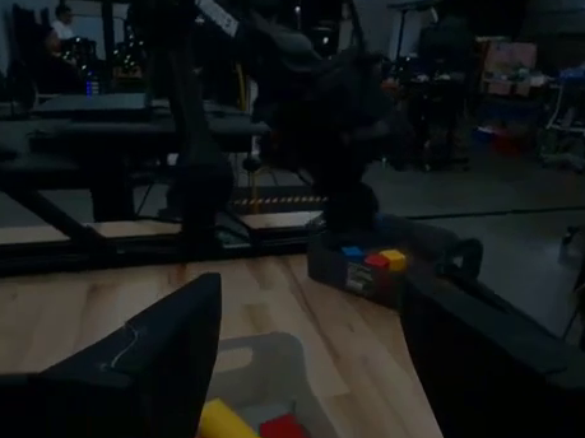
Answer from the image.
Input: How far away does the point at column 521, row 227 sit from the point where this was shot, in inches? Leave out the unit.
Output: 132.5
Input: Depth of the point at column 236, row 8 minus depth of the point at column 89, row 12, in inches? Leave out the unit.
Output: -131.3
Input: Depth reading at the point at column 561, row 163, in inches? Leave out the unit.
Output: 206.9
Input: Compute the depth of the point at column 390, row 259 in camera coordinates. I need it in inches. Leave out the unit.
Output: 24.1
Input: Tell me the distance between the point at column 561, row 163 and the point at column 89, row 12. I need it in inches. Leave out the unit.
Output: 220.5
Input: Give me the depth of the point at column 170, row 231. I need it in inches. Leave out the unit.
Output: 28.3
